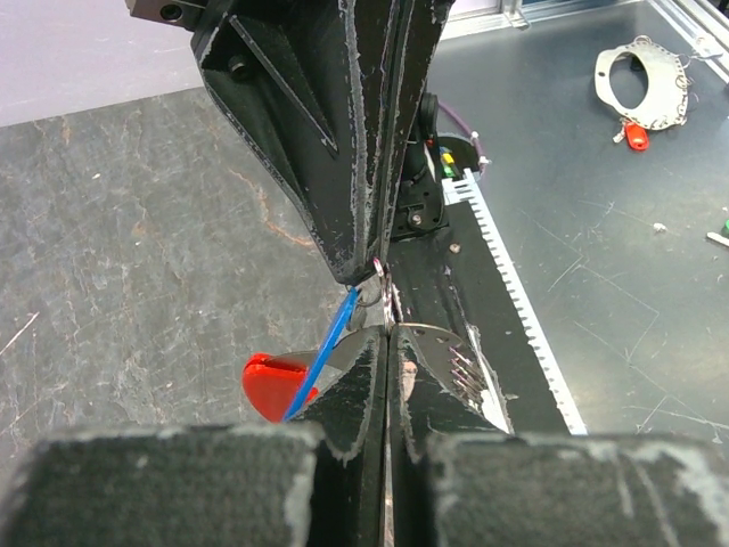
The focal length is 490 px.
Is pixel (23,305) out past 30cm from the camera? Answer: Yes.
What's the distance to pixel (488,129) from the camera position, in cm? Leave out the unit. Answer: 62.1
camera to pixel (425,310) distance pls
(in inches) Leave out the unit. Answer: 19.3
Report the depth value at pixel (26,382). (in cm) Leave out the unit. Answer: 49.8
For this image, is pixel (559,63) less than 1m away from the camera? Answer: Yes.
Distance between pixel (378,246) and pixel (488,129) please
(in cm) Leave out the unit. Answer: 53.3
